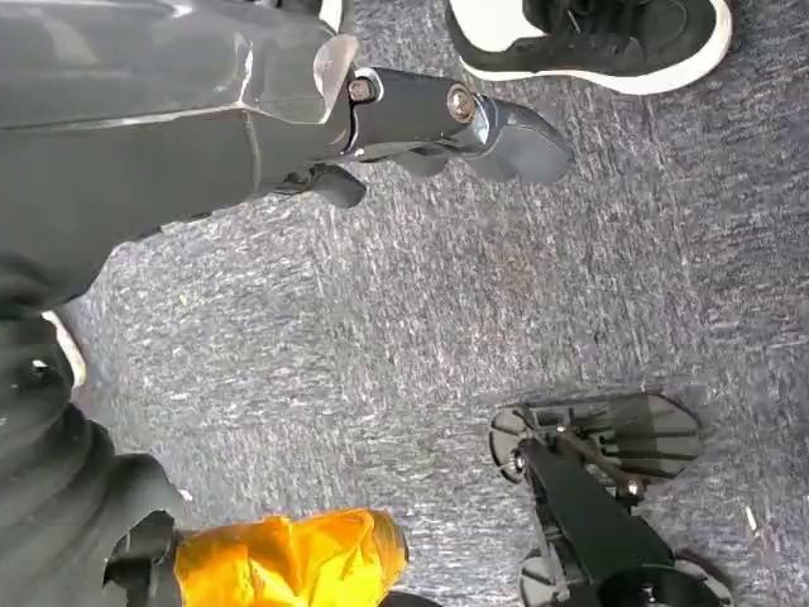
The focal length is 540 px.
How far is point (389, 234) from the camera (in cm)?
71.8
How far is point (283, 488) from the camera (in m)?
0.860
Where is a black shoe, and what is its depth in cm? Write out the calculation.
Location: (642, 47)
Edge pixels: (455, 47), (727, 47)
Apparent size = 727 - 455 = 272 px
Real size ≈ 26.3 cm
Depth = focal length · real size / apparent size = 540 · 26.3 / 272 = 52.2 cm
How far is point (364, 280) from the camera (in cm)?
74.5
